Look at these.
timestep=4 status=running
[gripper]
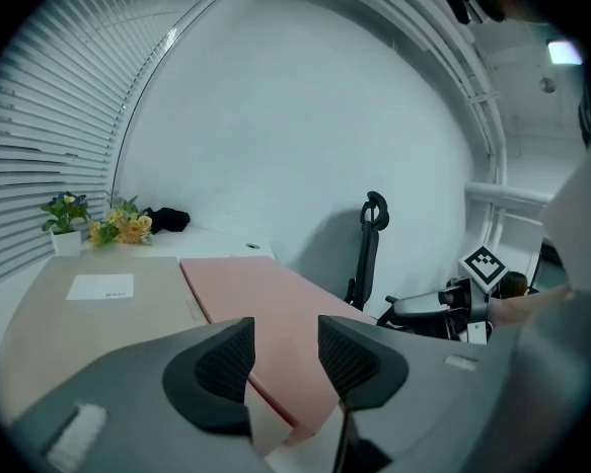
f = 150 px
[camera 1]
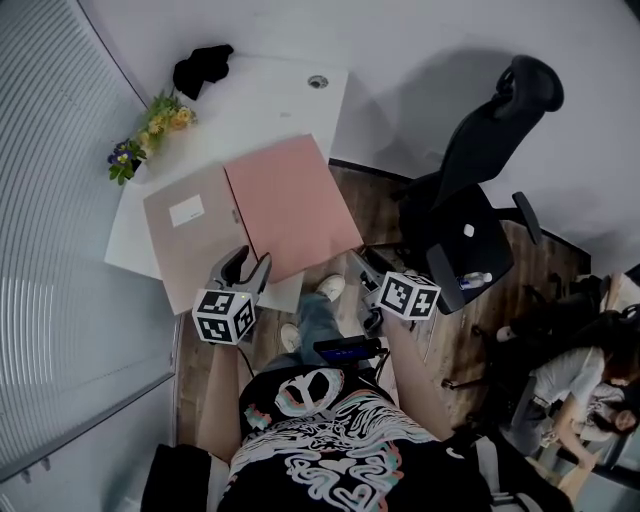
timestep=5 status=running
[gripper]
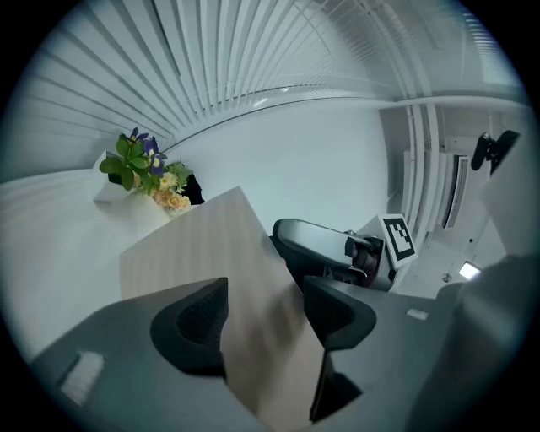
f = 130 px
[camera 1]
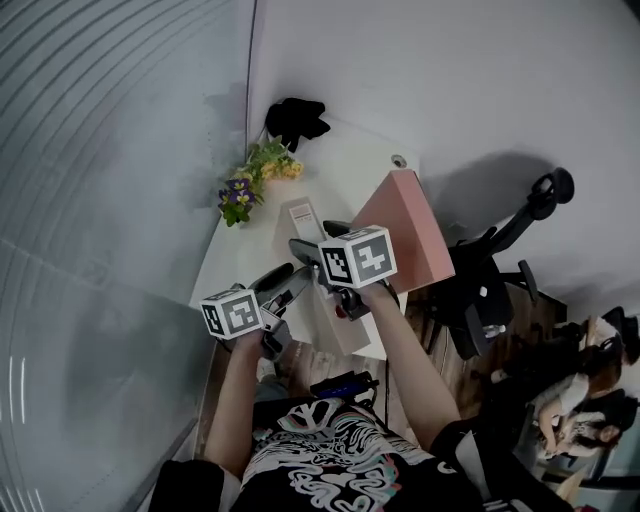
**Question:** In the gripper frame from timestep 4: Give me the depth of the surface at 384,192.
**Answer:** 0.931 metres.

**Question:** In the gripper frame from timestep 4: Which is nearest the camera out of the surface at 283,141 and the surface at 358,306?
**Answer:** Should be the surface at 358,306.

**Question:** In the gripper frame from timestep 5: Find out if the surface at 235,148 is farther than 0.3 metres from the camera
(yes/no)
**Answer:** yes

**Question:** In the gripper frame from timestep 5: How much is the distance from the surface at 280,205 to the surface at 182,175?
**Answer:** Just about 0.607 metres.

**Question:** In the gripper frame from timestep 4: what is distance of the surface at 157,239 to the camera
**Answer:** Close to 0.408 metres.

